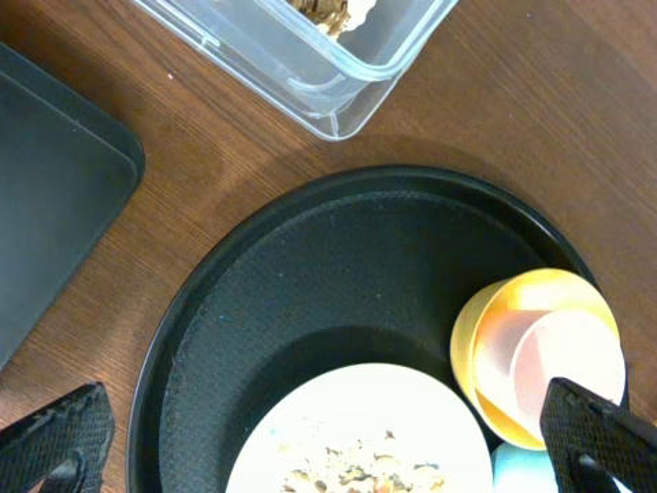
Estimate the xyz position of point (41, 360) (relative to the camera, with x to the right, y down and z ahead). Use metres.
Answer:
(-0.170, 0.068, 0.263)

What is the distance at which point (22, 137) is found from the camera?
26.2 cm

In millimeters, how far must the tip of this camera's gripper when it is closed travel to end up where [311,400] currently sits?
207

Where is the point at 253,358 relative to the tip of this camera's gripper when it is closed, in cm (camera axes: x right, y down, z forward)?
(-4.9, 3.9, 19.7)

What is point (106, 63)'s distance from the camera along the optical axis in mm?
278

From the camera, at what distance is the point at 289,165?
0.305 m

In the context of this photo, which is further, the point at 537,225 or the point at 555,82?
the point at 555,82

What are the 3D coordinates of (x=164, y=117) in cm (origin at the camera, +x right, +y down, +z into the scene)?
(-10.5, -8.3, 28.5)

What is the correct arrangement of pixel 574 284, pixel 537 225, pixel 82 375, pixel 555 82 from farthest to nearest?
pixel 555 82 > pixel 537 225 > pixel 574 284 > pixel 82 375

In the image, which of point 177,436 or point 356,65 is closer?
point 356,65

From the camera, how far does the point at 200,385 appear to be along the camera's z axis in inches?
11.15

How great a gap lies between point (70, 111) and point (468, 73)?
0.282m

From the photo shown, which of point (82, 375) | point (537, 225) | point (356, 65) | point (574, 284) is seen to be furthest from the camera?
point (537, 225)

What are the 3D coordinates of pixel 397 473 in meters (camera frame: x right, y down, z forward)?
(0.048, 0.157, 0.305)

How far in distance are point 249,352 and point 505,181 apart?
234 mm

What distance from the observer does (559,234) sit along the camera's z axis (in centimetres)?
33.4

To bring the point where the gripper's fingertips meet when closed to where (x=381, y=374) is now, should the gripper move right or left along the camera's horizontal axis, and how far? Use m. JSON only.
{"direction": "right", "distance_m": 0.036}

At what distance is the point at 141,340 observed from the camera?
0.277 m

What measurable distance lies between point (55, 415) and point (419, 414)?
0.897ft

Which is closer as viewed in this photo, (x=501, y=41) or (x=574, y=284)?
(x=574, y=284)

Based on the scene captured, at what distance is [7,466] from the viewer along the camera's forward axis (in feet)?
0.216

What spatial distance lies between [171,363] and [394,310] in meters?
0.154

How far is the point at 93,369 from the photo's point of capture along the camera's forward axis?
0.270m

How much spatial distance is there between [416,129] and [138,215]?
8.04 inches

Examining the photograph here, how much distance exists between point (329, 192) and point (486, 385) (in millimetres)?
157

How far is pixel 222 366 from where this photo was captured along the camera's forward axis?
0.942 ft

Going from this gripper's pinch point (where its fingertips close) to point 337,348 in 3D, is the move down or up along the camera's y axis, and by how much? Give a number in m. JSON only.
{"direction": "down", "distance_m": 0.036}
